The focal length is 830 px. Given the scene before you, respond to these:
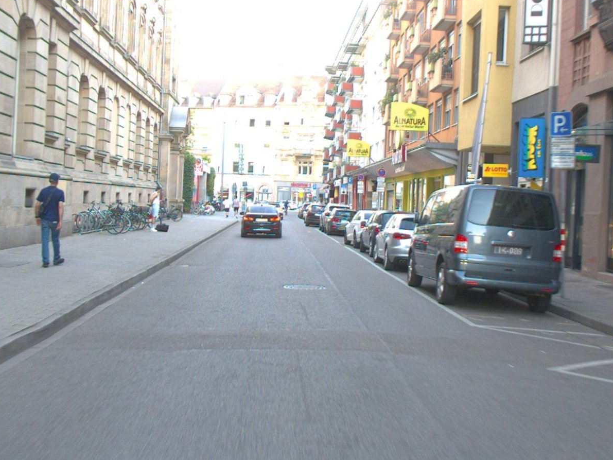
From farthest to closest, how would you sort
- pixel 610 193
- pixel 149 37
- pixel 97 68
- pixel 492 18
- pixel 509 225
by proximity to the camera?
pixel 149 37, pixel 97 68, pixel 492 18, pixel 610 193, pixel 509 225

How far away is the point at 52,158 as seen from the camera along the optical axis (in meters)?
25.4

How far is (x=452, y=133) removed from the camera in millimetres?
36850

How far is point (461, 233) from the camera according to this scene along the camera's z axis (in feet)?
44.8

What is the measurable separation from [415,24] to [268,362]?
4234 centimetres

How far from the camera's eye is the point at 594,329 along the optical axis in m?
12.3

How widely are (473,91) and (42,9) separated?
1540 centimetres

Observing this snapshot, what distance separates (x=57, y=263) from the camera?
54.0ft

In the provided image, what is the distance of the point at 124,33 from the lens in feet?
131

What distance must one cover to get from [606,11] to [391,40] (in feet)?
126

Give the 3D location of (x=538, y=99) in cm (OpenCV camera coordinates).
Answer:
(689, -371, 2475)

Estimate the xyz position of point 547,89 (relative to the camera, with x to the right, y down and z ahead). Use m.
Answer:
(6.97, -3.86, 24.08)

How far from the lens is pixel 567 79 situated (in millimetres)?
22419

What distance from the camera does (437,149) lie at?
3489 centimetres

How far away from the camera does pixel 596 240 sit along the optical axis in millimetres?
19360

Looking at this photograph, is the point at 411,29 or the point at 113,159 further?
the point at 411,29

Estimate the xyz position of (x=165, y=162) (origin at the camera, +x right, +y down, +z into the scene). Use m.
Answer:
(-9.21, -4.21, 54.15)

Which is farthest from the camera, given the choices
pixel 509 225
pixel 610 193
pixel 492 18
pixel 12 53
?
pixel 492 18

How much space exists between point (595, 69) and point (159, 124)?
37188 millimetres

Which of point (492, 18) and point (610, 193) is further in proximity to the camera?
point (492, 18)

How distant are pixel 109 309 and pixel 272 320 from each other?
8.89ft

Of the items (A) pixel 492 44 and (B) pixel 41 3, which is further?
(A) pixel 492 44

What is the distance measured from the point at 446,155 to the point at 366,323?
24.8m
